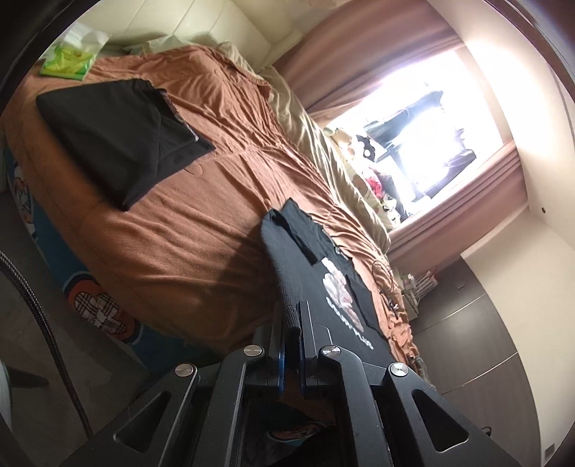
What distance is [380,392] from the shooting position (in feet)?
0.203

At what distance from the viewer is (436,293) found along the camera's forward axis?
186.5cm

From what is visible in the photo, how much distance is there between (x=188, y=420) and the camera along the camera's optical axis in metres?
0.048

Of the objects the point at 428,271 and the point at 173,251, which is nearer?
the point at 173,251

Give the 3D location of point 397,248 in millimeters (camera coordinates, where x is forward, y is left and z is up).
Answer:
(1922, -1025, 9)

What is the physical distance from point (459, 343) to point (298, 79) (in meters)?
2.521

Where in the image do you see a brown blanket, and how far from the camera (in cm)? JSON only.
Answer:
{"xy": [201, 201], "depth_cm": 35.8}

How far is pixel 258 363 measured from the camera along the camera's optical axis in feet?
0.243

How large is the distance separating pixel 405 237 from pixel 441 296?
2.394 ft

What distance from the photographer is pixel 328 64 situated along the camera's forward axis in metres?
1.271

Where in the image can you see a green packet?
(68,61)

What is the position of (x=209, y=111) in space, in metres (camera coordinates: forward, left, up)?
(0.550, 0.244, 0.420)

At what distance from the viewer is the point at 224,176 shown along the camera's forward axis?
0.462 metres

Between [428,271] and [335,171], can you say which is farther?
[428,271]

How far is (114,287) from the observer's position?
0.627 ft

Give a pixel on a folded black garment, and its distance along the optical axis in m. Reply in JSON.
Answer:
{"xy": [119, 144], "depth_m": 0.220}

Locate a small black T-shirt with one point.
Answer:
(305,259)

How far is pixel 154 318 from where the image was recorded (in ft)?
0.708

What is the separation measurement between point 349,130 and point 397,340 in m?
1.710

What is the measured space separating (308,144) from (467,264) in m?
2.007

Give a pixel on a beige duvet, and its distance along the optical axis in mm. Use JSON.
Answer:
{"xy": [323, 151], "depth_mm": 1270}

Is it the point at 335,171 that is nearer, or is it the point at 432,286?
the point at 335,171
